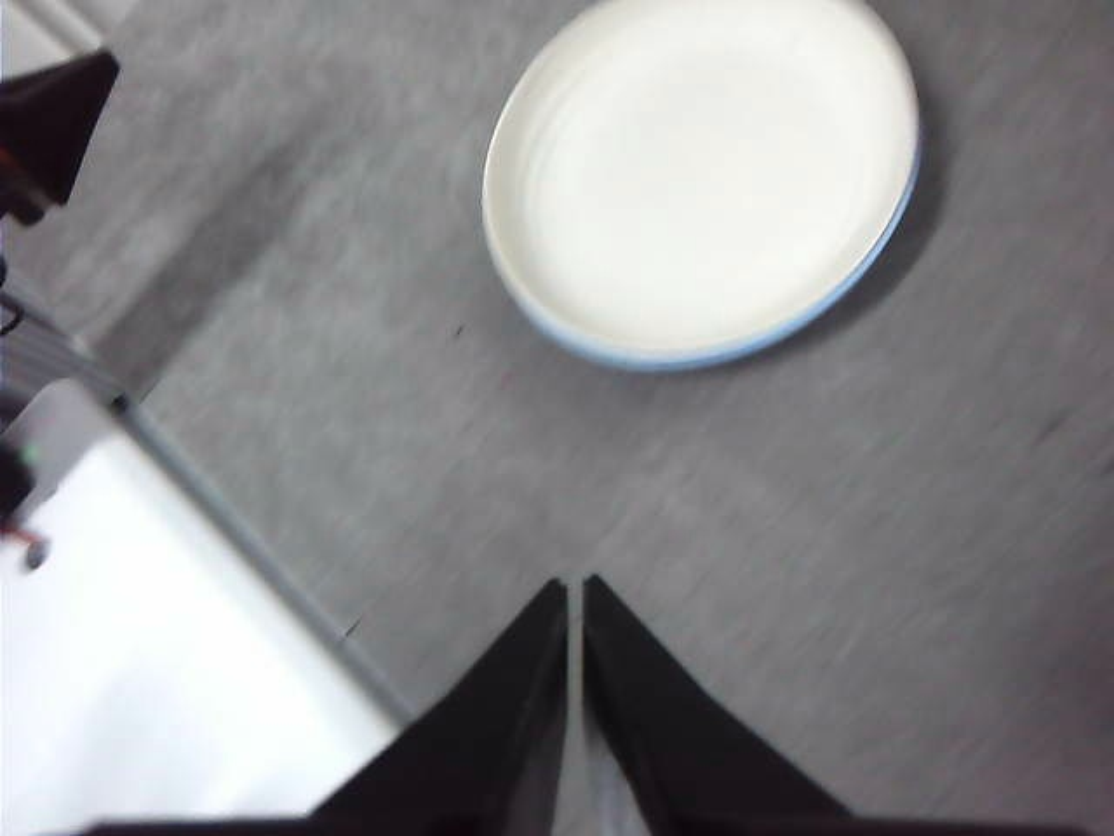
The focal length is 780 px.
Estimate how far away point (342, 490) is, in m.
0.410
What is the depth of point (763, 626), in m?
0.314
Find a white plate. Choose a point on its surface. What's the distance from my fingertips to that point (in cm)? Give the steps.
Where the fingertips would meet: pixel (577, 604), depth ≈ 12.3 cm
White plate: pixel (700, 169), depth ≈ 39.8 cm
Forward = object depth - fingertip depth = 39.8 - 12.3 = 27.5 cm
Right of the fingertips ≈ 6.5 cm
Down from the fingertips ≈ -15.4 cm
Straight-line distance = √(forward² + right² + down²) = √(27.5² + 6.5² + (-15.4)²) = 32.2 cm
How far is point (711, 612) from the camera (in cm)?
32.4
